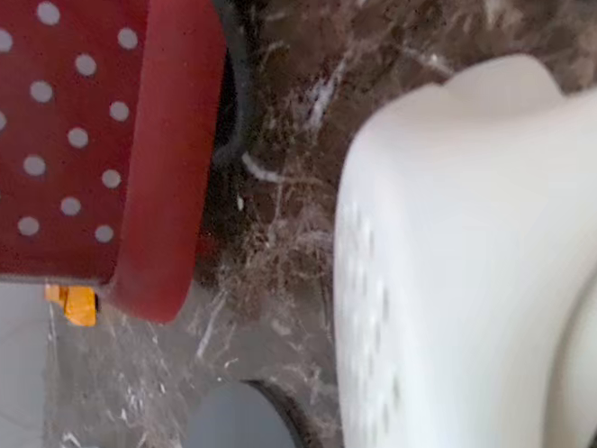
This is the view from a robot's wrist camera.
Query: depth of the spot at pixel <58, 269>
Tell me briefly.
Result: It's roughly 27.2 cm from the lens.
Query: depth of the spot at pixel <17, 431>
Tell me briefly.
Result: It's roughly 67.1 cm from the lens.
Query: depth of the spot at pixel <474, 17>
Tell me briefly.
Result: It's roughly 16.2 cm from the lens.
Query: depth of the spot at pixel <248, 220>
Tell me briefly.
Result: It's roughly 27.1 cm from the lens.
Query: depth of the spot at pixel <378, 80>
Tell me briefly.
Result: It's roughly 19.8 cm from the lens.
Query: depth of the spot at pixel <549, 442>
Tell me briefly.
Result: It's roughly 7.2 cm from the lens.
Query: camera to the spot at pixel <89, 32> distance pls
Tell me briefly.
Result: Somewhere near 25.7 cm.
